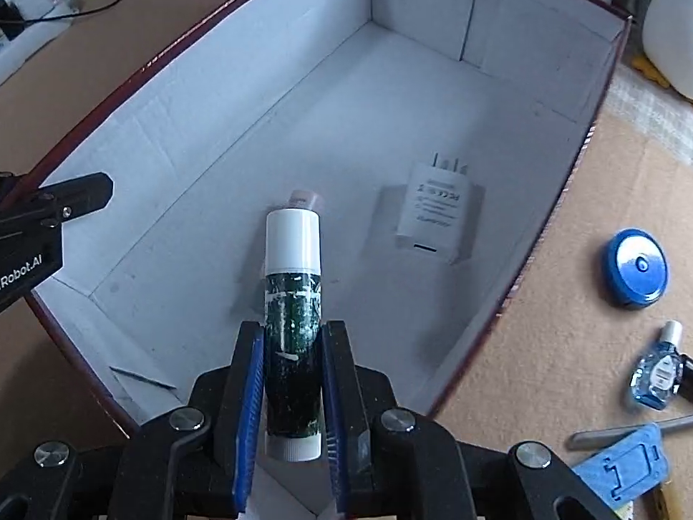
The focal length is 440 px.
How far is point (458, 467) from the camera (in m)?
0.06
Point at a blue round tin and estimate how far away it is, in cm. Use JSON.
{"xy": [638, 268], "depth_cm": 20.5}
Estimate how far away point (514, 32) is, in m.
0.25
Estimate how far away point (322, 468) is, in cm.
19.5
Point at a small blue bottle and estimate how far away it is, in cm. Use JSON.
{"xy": [658, 368], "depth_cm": 17.3}
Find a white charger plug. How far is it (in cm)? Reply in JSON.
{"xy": [436, 210], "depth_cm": 22.6}
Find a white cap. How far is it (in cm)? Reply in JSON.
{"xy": [293, 240], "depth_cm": 12.2}
